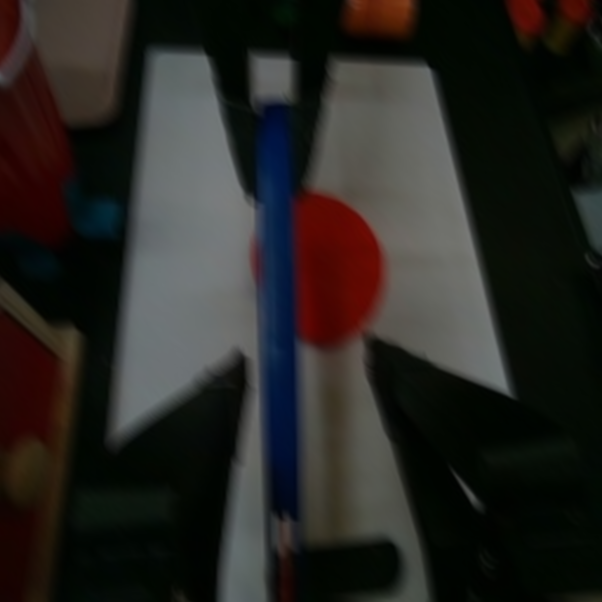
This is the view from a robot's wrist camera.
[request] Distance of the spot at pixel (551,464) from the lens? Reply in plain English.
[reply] 7.2 cm, roughly.
